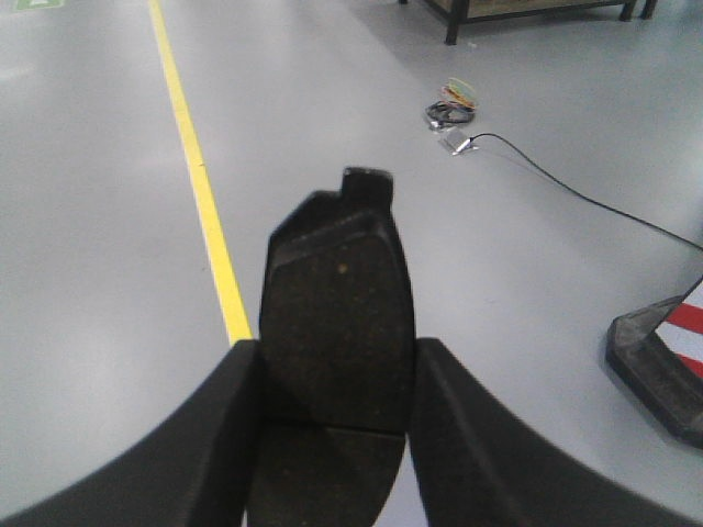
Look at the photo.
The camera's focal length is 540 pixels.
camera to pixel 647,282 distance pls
5.1 ft, roughly.
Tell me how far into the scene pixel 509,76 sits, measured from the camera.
8.3 ft.
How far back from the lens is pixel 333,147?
It's about 6.7 ft away.
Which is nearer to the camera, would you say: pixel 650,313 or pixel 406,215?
Pixel 650,313, I think.
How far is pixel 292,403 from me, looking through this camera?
Its depth is about 0.4 ft.
